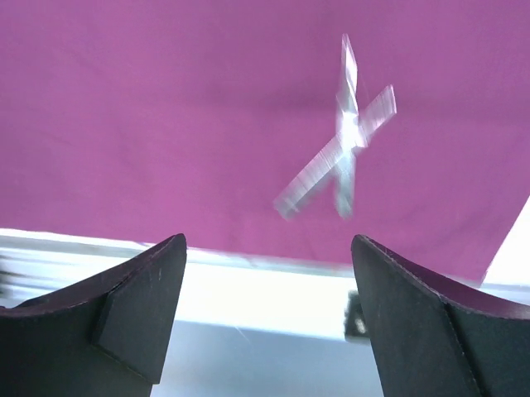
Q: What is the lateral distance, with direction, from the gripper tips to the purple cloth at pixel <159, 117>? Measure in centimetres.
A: 8.2 centimetres to the left
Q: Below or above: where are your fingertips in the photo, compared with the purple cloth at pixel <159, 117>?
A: below
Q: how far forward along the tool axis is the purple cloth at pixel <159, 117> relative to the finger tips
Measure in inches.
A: around 4.8 inches
